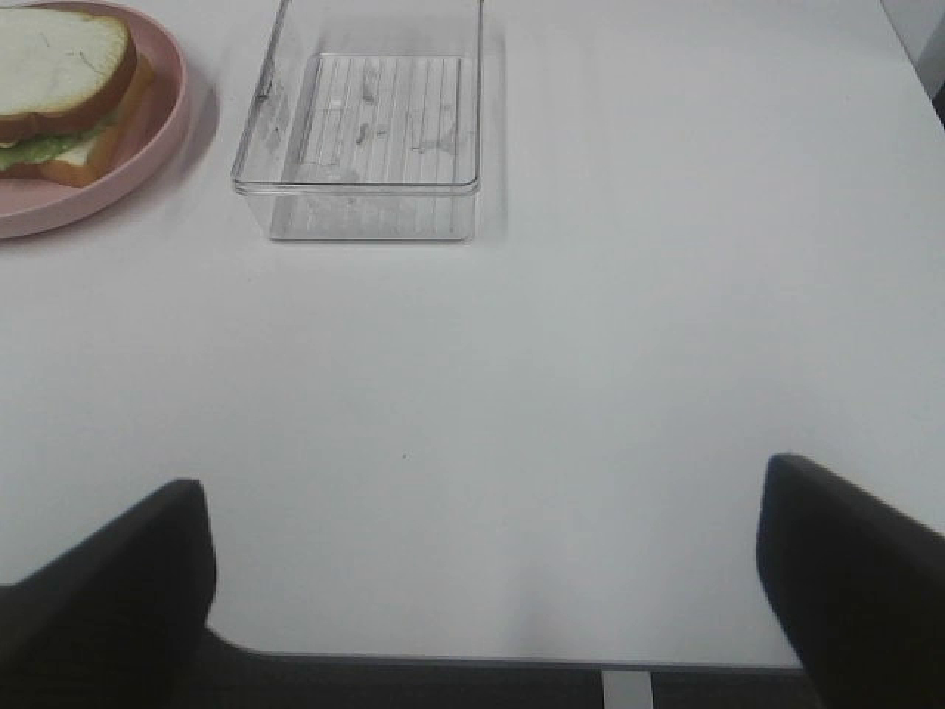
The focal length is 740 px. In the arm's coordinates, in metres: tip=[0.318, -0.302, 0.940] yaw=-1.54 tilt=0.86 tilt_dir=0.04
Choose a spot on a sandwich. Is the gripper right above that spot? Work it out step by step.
Sandwich: pixel (67, 92)
Spot straight below the gripper: (469, 643)
Gap right in the image ≈ -0.232 m
Gap up in the image ≈ 0.299 m
Image right, in the arm's axes = (cos(yaw), sin(yaw)) = (cos(-1.54), sin(-1.54)) = (0.031, -1.000)
Image up, in the arm's axes = (-sin(yaw), cos(yaw)) = (1.000, 0.031)
Move = gap right * image right + gap up * image up = -0.232 * (0.031, -1.000) + 0.299 * (1.000, 0.031) = (0.292, 0.241) m
New position = tip + move = (0.318, -0.302) + (0.292, 0.241) = (0.610, -0.061) m
Length of the move = sqrt(0.292^2 + 0.241^2) = 0.379 m
Lined up (within 0.02 m)? 0.379 >= 0.02, so no
